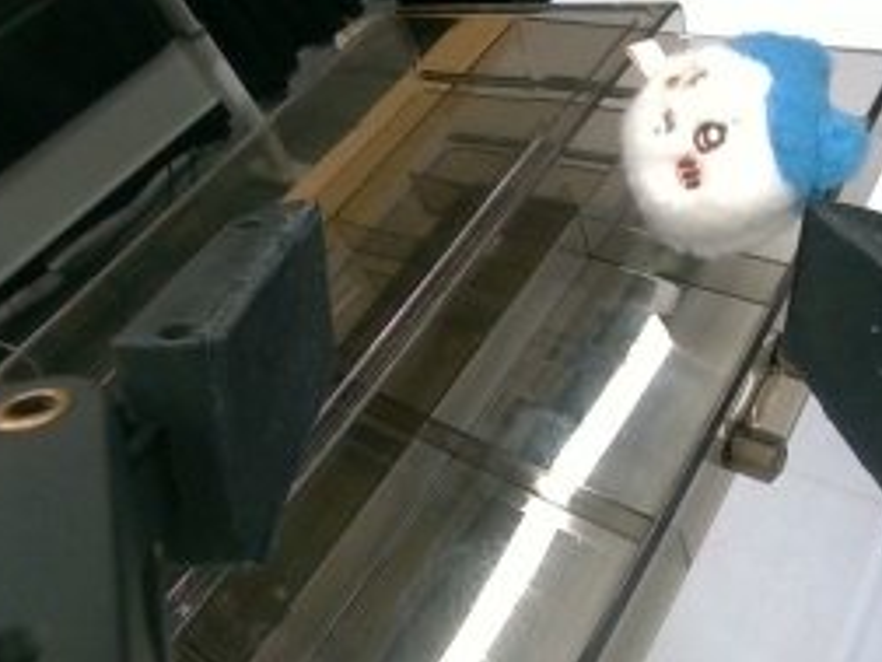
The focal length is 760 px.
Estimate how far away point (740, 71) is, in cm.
18.6
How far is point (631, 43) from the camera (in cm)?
23.3
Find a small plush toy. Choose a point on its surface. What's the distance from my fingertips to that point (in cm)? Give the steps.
Where the fingertips would meet: pixel (555, 272), depth ≈ 10.8 cm
Small plush toy: pixel (747, 145), depth ≈ 17.8 cm
Forward = object depth - fingertip depth = 17.8 - 10.8 = 7.0 cm
Right of the fingertips ≈ 4.8 cm
Down from the fingertips ≈ -3.3 cm
Straight-line distance = √(forward² + right² + down²) = √(7.0² + 4.8² + (-3.3)²) = 9.1 cm
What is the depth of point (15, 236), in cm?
145.0
